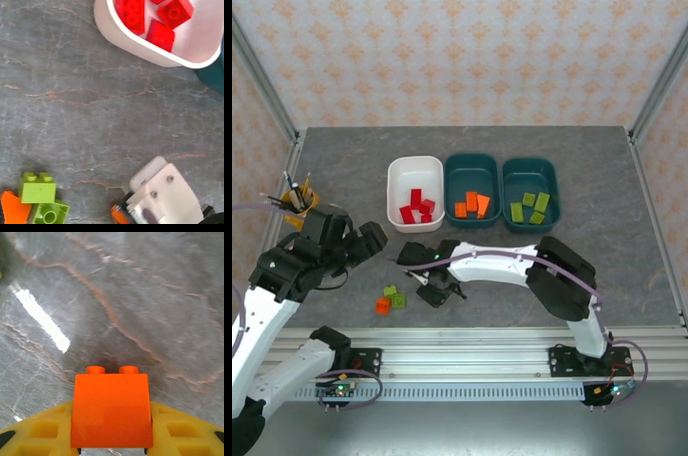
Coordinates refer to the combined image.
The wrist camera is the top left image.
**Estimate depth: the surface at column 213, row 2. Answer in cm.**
about 35.5 cm

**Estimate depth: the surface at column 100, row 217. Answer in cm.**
about 32.6 cm

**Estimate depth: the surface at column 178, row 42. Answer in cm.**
about 37.4 cm

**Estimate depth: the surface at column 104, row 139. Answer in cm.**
about 33.0 cm

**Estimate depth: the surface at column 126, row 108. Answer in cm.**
about 34.3 cm

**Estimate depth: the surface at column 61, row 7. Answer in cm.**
about 30.9 cm

